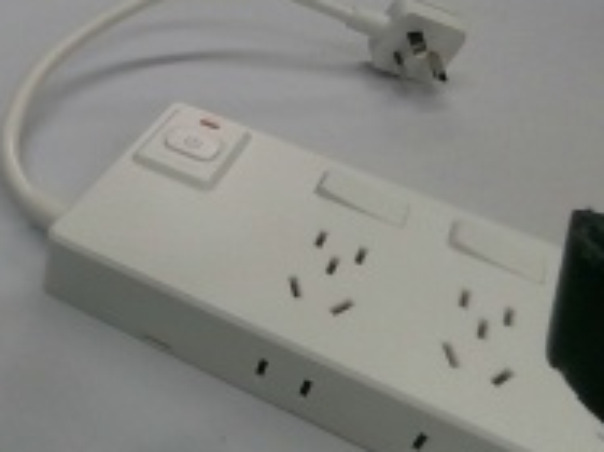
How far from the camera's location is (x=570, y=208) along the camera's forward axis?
306 mm

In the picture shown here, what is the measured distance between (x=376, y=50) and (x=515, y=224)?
0.353 feet

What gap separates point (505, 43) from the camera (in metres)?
0.41

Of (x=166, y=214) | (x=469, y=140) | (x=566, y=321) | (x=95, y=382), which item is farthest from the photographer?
(x=469, y=140)

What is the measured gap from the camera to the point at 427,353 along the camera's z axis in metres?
0.20

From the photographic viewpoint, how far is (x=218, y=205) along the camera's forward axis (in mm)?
216

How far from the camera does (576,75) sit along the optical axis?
1.313 feet

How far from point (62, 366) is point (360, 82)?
0.694ft

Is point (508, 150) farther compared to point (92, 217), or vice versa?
point (508, 150)

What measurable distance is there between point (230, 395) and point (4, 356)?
0.209 feet

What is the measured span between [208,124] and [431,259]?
8.6cm

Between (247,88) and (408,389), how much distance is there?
6.85 inches

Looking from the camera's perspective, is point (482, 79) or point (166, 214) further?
point (482, 79)

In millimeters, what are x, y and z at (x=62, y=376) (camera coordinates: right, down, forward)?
(-65, 41, 185)

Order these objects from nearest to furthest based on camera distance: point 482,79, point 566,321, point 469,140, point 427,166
point 566,321 < point 427,166 < point 469,140 < point 482,79

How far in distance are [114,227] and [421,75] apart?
0.20m

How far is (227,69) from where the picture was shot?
0.33 m

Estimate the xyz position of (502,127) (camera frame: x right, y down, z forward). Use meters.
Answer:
(0.089, -0.045, 0.342)

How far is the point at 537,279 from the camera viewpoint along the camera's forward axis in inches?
9.02

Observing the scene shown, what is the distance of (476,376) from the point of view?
0.19 metres

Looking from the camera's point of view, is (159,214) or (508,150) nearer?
(159,214)

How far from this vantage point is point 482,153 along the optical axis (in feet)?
1.05

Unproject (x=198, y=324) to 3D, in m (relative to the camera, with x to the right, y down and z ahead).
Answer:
(-0.028, 0.027, 0.191)
